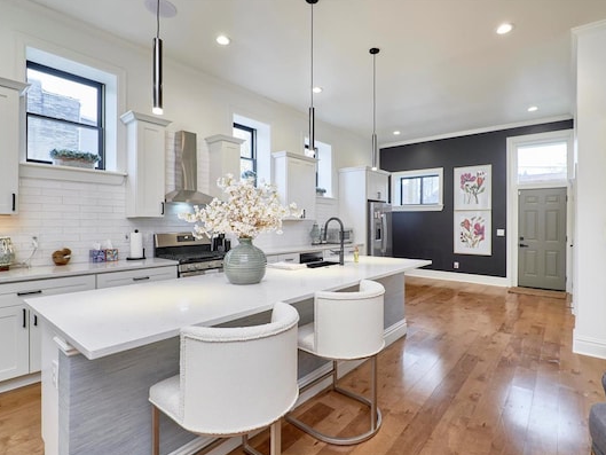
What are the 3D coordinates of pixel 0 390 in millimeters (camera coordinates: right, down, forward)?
(-2226, 1203, 2558)

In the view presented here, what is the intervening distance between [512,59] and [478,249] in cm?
376

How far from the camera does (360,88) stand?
4583 mm

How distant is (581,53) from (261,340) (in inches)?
157

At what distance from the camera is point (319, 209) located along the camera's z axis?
20.0ft

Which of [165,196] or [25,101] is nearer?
[25,101]

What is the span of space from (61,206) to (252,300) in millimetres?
2609

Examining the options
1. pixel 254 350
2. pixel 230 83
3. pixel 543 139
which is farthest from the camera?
pixel 543 139

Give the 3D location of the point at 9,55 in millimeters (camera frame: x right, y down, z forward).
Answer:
(-2476, -1459, 2929)

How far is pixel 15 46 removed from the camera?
2.95 metres

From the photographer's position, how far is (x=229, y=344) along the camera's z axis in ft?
3.72

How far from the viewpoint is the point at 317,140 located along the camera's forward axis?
6.06 meters

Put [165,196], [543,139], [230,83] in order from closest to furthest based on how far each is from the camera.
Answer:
1. [165,196]
2. [230,83]
3. [543,139]

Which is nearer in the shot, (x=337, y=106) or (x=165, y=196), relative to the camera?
(x=165, y=196)

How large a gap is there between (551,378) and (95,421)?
3135mm

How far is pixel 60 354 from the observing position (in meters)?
1.37

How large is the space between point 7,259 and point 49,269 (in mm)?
283

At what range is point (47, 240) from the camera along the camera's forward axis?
3127 millimetres

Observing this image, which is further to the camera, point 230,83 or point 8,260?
point 230,83

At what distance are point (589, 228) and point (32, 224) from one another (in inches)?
202

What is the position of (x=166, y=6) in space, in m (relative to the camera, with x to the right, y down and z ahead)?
(-1.18, -1.93, 2.93)

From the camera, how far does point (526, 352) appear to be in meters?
3.08

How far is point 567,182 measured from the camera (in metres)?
5.32
